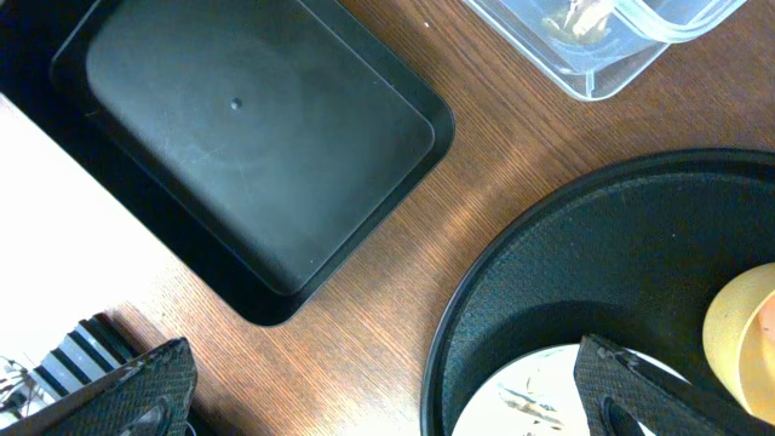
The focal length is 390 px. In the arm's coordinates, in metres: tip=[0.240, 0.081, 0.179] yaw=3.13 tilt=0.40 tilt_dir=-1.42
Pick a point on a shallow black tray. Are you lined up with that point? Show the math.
Shallow black tray: at (612, 264)
Going straight down, the gripper lands at: (404, 248)
Error right in the picture ≈ 0.146 m
Error up in the picture ≈ -0.008 m
Picture right, in the arm's axes = (cos(yaw), sin(yaw)) = (cos(3.13), sin(3.13)) = (-1.000, 0.012)
Picture up, in the arm's axes = (-sin(yaw), cos(yaw)) = (-0.012, -1.000)
Move = error right × picture right + error up × picture up = 0.146 × (-1.000, 0.012) + (-0.008) × (-0.012, -1.000) = (-0.146, 0.010) m
Target = tip + move = (0.240, 0.081) + (-0.146, 0.010) = (0.094, 0.091) m
Distance to move = √((-0.146)² + 0.010²) = 0.146 m
Lined up (within 0.02 m)? 0.146 ≥ 0.02, so no
